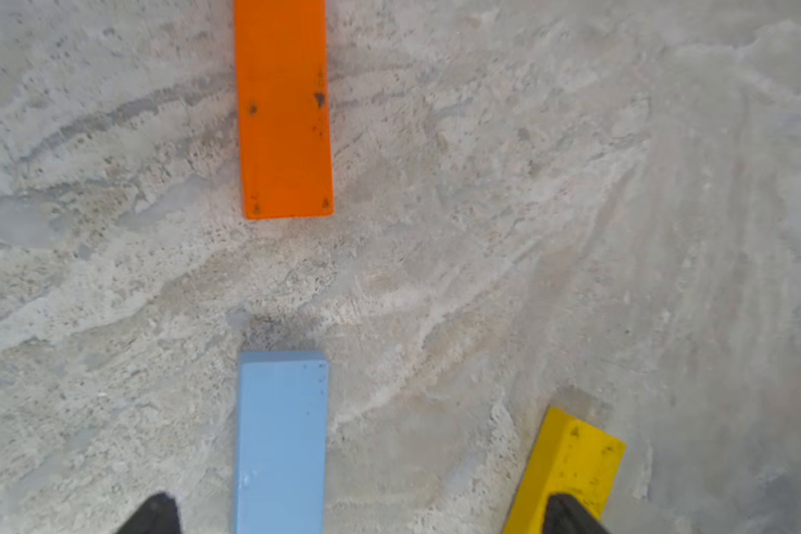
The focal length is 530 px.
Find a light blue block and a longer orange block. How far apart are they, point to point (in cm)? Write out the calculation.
Light blue block: at (282, 458), depth ≈ 16.8 cm
Longer orange block: at (282, 67), depth ≈ 16.7 cm
Offset in the image plane ≈ 11.6 cm
Depth offset = 16.8 - 16.7 = 0.1 cm
Straight-line distance = √(offset in the image plane² + depth offset²) = √(11.6² + 0.1²) = 11.6 cm
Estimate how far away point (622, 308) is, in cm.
22.7
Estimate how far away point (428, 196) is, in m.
0.199
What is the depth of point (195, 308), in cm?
17.3
